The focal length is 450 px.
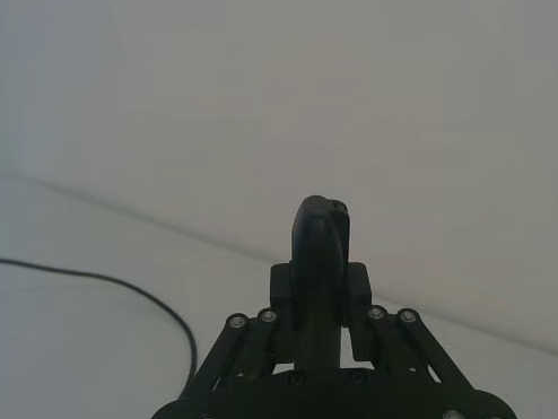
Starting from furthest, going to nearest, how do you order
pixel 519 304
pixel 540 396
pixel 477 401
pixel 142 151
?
1. pixel 142 151
2. pixel 519 304
3. pixel 540 396
4. pixel 477 401

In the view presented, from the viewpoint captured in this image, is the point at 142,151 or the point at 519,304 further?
the point at 142,151

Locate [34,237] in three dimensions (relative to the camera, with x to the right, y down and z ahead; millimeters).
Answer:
(-317, 36, 590)

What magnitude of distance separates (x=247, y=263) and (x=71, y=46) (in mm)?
363

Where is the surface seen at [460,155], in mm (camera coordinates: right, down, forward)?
(174, -52, 416)

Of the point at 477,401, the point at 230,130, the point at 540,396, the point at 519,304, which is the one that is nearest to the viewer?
the point at 477,401

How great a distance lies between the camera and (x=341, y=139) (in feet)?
1.53

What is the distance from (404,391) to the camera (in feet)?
0.36

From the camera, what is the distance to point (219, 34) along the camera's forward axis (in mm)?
478

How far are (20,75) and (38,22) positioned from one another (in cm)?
9.5

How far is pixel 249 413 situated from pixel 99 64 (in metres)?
0.56

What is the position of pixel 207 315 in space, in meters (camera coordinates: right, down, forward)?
(-0.074, 0.110, 0.474)

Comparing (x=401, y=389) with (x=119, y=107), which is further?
(x=119, y=107)

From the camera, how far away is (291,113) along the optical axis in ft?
1.57

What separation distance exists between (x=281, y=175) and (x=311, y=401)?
41.7 centimetres

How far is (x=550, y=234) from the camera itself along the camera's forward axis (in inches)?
16.04

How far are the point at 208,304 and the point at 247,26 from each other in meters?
0.30

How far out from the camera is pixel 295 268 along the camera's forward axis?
15.7 cm

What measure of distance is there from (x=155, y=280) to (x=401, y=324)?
422mm

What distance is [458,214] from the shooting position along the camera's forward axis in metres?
0.44

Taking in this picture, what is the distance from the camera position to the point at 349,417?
10.4 centimetres

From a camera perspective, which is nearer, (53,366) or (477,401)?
(477,401)

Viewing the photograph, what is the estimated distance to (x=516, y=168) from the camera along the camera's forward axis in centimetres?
39.8
